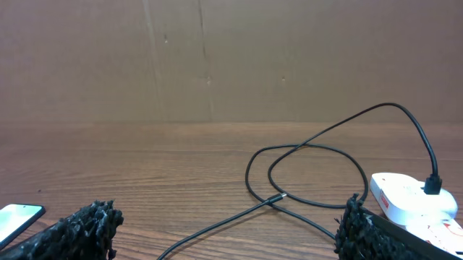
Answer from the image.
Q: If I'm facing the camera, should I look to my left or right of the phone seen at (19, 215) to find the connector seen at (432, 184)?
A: Left
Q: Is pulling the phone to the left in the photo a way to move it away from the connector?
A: Yes
